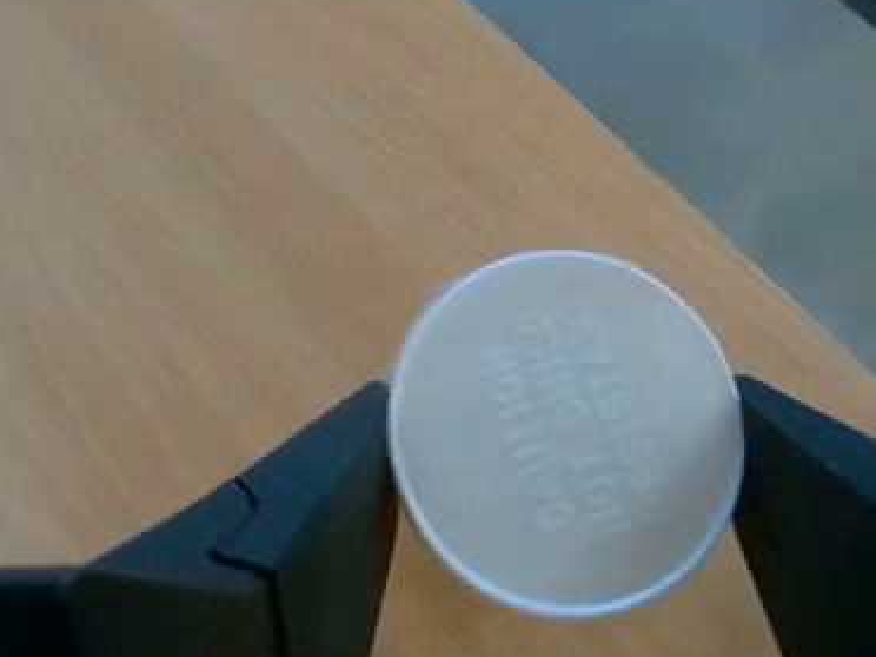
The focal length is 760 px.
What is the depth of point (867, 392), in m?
0.17
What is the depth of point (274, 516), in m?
0.07
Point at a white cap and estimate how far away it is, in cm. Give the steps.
Location: (566, 408)
Opposite edges: (566, 253), (566, 615)
Span in pixels = 615 - 253 = 362 px
Physical span: about 4.4 cm
Distance from the camera = focal length * physical span / span in pixels = 760 * 4.4 / 362 = 9.2 cm
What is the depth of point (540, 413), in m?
0.09
